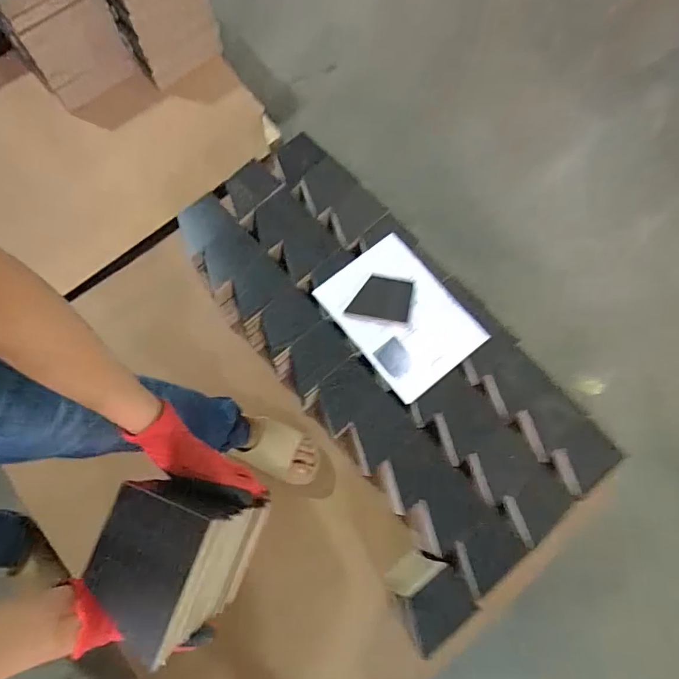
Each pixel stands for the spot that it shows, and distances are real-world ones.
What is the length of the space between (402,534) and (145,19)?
146.9 centimetres

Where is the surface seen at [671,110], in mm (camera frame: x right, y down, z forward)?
(962, -663, 1372)

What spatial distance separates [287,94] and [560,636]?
1.704 m

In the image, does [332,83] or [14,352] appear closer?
[14,352]

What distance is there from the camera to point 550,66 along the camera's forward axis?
1.436 m

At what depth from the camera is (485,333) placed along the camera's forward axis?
0.909 metres

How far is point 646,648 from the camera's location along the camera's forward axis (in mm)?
1020

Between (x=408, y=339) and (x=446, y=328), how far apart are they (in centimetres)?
7.8

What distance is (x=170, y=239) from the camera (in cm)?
111.0

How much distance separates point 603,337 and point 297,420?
891mm

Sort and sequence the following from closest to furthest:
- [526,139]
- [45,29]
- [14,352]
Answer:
1. [14,352]
2. [45,29]
3. [526,139]

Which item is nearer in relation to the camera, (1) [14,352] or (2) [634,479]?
(1) [14,352]

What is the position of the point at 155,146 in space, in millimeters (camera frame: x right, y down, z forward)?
(-531, -556, 1371)

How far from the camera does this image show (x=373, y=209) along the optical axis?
3.299 ft

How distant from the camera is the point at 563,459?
0.849 metres

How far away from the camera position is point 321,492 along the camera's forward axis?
1050 mm

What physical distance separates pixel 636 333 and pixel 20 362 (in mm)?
1417

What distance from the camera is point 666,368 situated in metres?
1.258

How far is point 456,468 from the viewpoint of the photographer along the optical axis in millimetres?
870

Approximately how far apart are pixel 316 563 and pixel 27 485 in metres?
0.702

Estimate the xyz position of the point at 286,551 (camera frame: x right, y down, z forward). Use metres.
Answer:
(-0.124, 0.501, 1.089)

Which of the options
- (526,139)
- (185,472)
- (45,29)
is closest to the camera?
(185,472)

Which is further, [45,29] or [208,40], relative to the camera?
[208,40]
